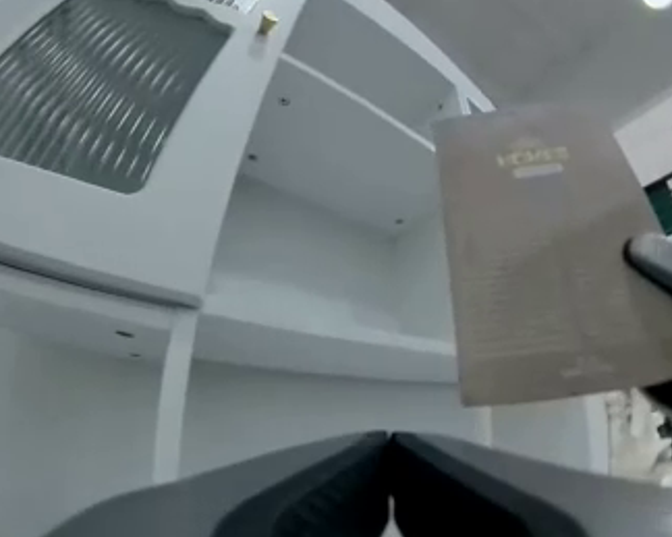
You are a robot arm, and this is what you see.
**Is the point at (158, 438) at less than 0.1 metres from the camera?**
no

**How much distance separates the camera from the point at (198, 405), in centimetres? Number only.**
39.7

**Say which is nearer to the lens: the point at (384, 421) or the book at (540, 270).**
book at (540, 270)

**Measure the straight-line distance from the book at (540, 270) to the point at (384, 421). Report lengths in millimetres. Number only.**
449

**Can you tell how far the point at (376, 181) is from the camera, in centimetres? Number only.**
55.9

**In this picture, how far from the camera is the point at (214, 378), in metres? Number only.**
0.422

